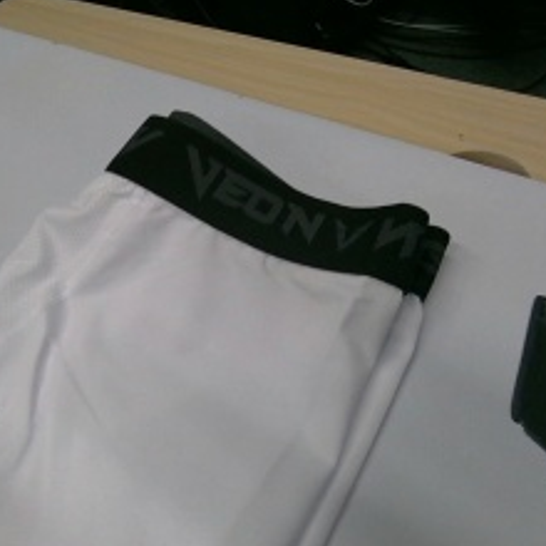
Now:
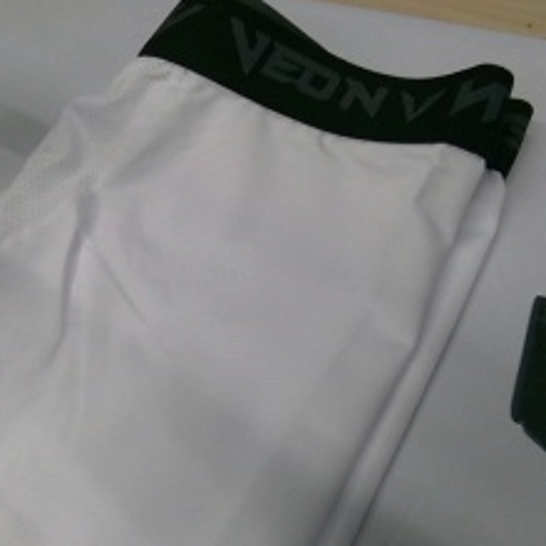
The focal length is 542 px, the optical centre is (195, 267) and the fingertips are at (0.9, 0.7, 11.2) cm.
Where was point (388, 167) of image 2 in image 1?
[321, 292]
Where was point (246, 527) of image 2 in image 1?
out of view
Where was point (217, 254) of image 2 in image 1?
[170, 365]
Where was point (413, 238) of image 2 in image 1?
[339, 362]
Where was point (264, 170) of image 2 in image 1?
[214, 285]
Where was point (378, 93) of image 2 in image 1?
[316, 219]
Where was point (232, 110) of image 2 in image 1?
[187, 230]
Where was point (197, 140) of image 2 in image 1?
[156, 255]
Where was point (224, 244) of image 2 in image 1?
[177, 356]
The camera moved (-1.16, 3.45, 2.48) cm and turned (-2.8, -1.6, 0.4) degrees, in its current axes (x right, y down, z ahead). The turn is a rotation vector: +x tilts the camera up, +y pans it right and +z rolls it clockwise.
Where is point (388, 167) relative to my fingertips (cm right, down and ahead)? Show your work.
Same point in image 1: (321, 292)
Lens distortion: small
With the camera's turn undone = (321, 292) rotated by (2.8, 1.6, -0.4) degrees = (337, 265)
Disparity in y = 265 - 167 = 98 px
Pixels from centre = 265 - 267 = -2 px
Depth = (focal length × move down - pixels from centre × move ahead) / disparity = (542 × 3.45 - (-2) × 2.48) / 98 = (1869.9 - (-4.96)) / 98 = 1874.86 / 98 = 19.1 cm
Right of the camera = (x - centre x) × depth / focal length = (388 - 195) × 19.1 / 542 = 6.8 cm
Down from the camera = (y - centre y) × depth / focal length = (167 - 267) × 19.1 / 542 = -3.5 cm
From the fingertips = (right, down, depth) - fingertips = (6.8, -3.5, 19.1) - (0.9, 0.7, 11.2) = (5.9, -4.2, 7.9) cm
Between the fingers? no
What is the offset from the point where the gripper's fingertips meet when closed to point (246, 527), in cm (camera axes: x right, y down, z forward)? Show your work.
Same point in image 1: out of view, so can't triangulate
Estimated depth ≈ 14.2 cm
Right of the camera = (x - centre x) × depth / focal length = (246 - 195) × 14.2 / 542 = 1.3 cm
Down from the camera = (y - centre y) × depth / focal length = (527 - 267) × 14.2 / 542 = 6.8 cm
From the fingertips = (right, down, depth) - fingertips = (1.3, 6.8, 14.2) - (0.9, 0.7, 11.2) = (0.4, 6.1, 3.0) cm
Between the fingers? no
